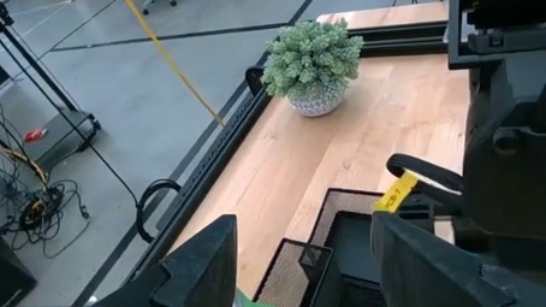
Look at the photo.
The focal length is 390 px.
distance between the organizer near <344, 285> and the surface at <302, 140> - 28.3 centimeters
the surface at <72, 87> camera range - 370.1 centimeters
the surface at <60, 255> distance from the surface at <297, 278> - 202.1 centimeters
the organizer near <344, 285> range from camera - 38.4 centimeters
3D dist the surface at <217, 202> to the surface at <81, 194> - 206.9 centimeters
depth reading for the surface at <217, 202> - 58.8 centimeters
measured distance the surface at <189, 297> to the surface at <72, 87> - 416.2 centimeters
